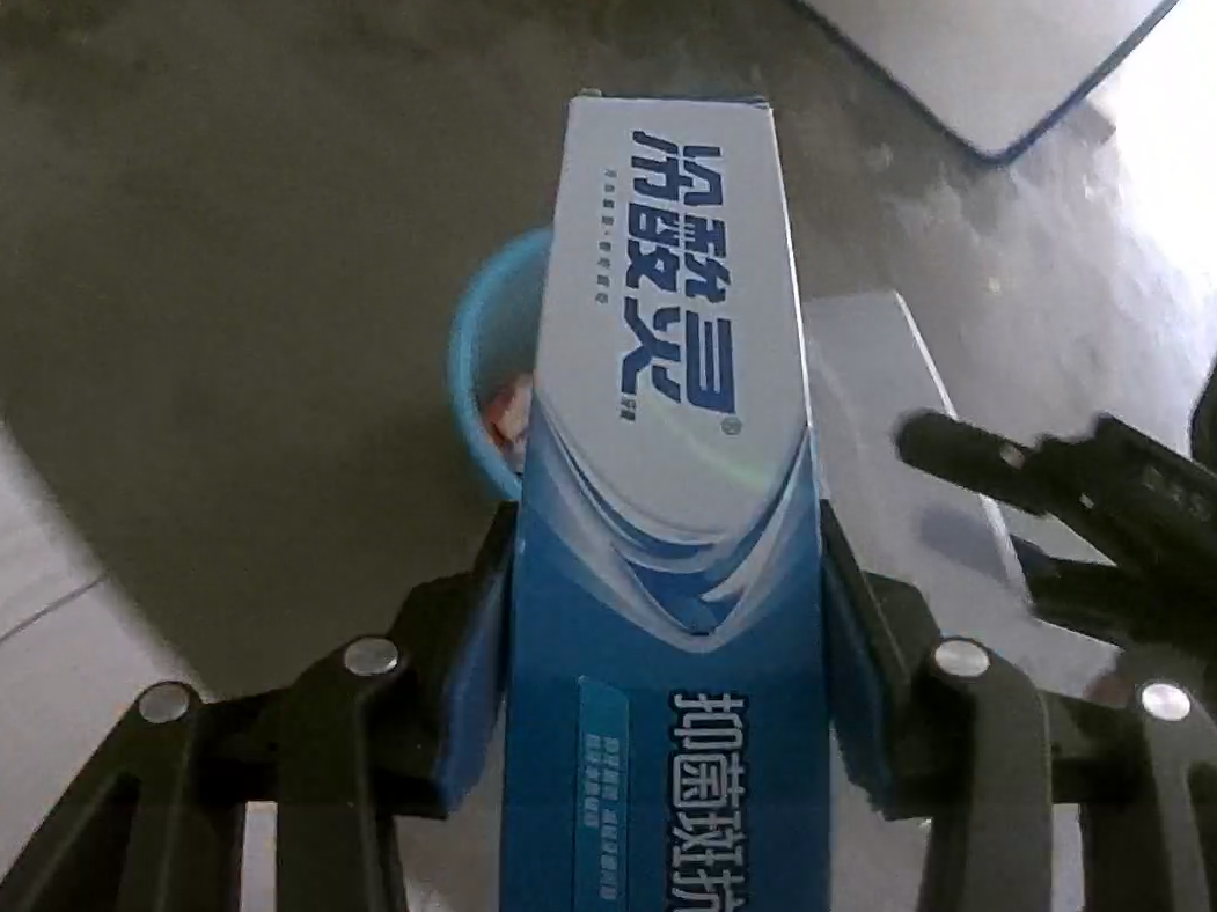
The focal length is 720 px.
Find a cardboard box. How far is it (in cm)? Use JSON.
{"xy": [662, 902], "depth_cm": 7.5}
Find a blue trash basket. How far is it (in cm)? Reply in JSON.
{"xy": [495, 322], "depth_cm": 52.4}
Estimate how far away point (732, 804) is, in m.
0.083
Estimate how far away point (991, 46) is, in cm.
105.3
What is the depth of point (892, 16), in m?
1.118
